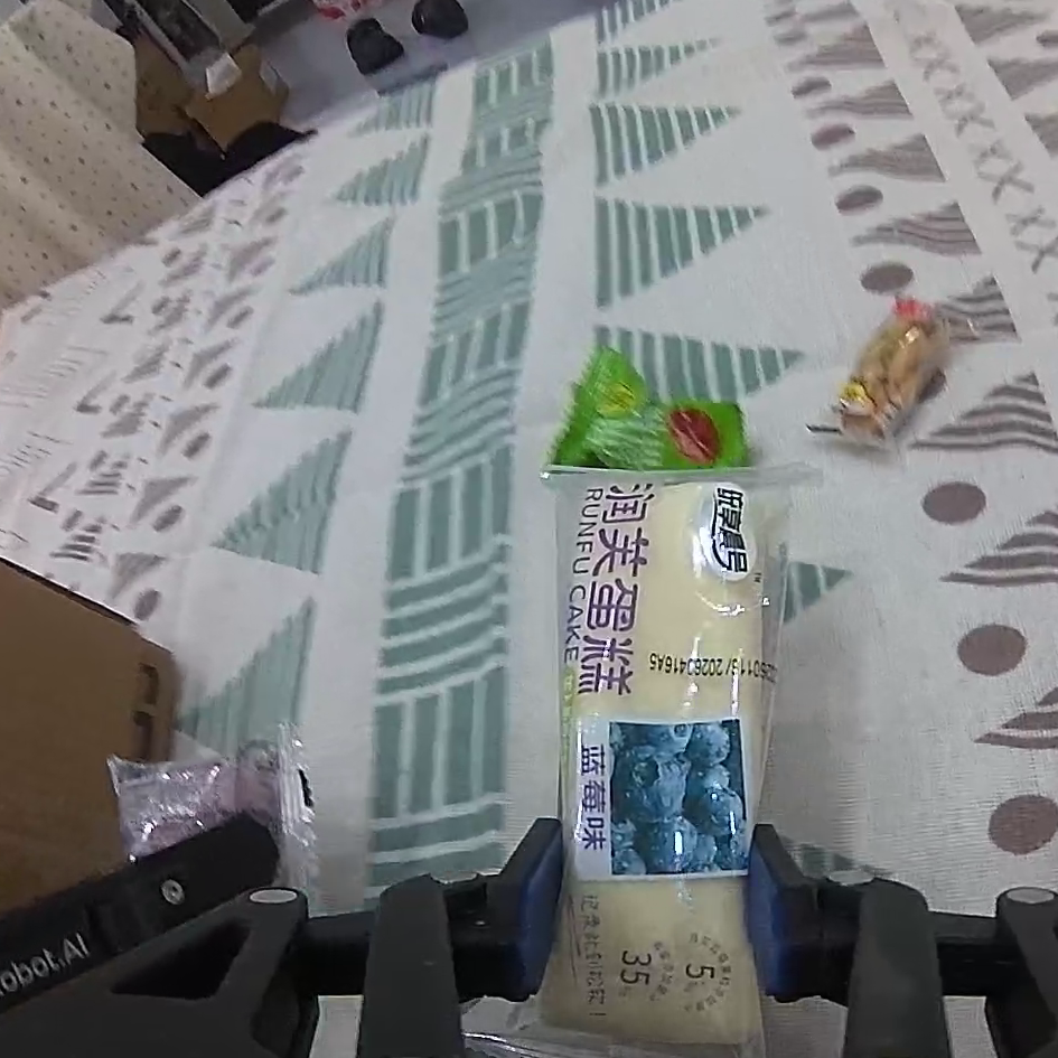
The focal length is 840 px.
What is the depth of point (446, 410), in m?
0.305
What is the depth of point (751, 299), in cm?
27.7
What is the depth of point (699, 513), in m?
0.147
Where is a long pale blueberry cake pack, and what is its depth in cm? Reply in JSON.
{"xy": [665, 685], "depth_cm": 13.9}
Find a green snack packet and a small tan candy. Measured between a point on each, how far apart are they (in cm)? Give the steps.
Green snack packet: pixel (644, 427), depth ≈ 23.9 cm
Small tan candy: pixel (896, 373), depth ≈ 23.2 cm
Gap in the image plane ≈ 7.6 cm
Depth gap = 23.9 − 23.2 = 0.7 cm
Distance = √(gap in the image plane² + depth gap²) = √(7.6² + 0.7²) = 7.6 cm
